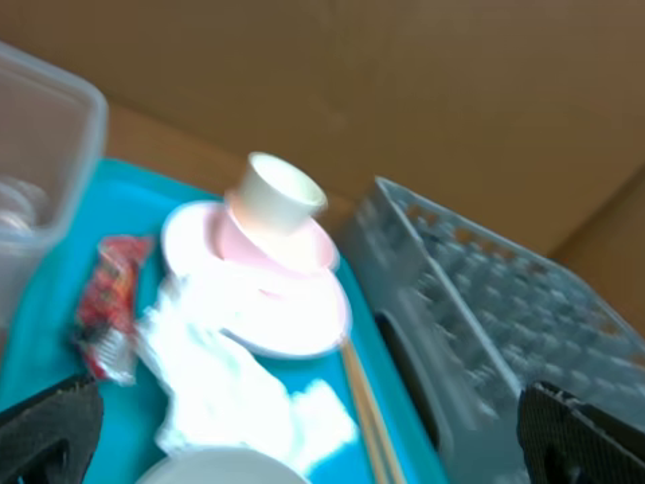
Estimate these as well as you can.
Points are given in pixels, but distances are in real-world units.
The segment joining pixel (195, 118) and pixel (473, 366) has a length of 17.5 inches.
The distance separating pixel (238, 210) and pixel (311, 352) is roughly 5.4 inches.
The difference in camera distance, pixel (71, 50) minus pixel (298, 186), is 2.9 inches.
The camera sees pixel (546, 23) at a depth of 24.5 inches.
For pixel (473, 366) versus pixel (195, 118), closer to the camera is pixel (473, 366).
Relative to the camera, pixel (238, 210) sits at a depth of 15.0 inches.
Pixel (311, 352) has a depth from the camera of 13.7 inches.
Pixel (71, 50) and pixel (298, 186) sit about 12.4 inches from each other.
